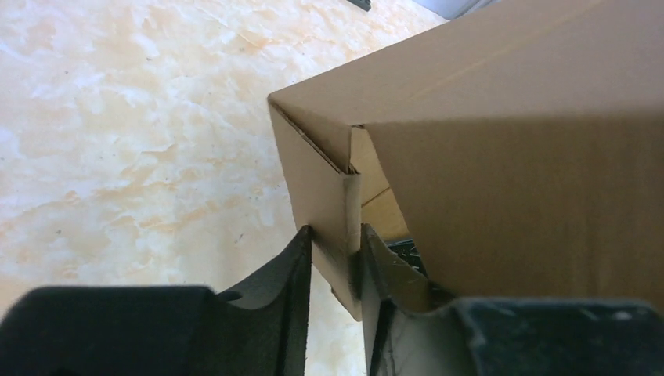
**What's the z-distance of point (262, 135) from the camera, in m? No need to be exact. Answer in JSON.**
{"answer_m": 0.34}

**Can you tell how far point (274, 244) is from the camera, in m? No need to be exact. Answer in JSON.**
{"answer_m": 0.30}

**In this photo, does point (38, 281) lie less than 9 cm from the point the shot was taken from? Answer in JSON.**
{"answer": false}

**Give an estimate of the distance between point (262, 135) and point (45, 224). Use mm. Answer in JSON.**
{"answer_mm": 185}

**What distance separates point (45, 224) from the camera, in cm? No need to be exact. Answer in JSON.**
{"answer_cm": 21}

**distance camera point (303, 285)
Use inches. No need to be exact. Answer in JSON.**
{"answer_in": 4}

